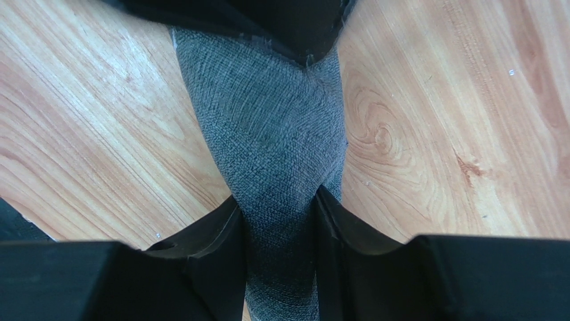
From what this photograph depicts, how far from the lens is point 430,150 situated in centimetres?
16.7

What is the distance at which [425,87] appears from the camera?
6.18 inches

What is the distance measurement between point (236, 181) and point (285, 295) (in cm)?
5.3

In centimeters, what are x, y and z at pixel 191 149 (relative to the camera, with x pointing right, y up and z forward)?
(-4.4, 0.5, 14.2)

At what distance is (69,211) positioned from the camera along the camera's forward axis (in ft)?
0.454

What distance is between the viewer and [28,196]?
5.26 inches

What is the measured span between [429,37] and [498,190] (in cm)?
11.0

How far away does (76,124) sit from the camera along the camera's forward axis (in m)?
0.130

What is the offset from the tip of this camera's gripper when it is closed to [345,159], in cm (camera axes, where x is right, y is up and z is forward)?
(3.6, 1.7, 0.9)

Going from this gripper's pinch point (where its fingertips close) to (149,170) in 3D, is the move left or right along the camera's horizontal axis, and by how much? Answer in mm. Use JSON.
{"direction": "left", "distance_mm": 64}

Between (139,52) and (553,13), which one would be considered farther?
(553,13)

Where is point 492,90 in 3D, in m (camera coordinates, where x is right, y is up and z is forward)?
(0.123, 0.040, 0.165)

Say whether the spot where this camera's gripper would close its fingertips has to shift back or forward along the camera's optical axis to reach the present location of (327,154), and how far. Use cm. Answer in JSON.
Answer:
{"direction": "back", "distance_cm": 2.4}

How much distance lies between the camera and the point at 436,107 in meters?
0.161

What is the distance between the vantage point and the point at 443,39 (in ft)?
0.500

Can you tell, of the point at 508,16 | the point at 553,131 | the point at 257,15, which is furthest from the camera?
the point at 553,131

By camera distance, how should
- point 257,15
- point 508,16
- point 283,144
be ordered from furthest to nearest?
point 508,16 → point 283,144 → point 257,15

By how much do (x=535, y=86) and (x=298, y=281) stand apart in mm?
180

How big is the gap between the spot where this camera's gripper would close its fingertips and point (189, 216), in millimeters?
49

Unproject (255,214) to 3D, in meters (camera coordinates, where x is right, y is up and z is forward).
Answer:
(-0.010, -0.022, 0.114)

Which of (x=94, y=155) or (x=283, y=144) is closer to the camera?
(x=283, y=144)

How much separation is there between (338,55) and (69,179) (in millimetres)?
144

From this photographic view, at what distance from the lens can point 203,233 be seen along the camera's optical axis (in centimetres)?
8.5

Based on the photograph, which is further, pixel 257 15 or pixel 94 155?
pixel 94 155

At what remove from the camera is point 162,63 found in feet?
0.428

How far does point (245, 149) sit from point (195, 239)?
0.041 metres

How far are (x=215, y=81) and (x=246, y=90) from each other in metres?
0.012
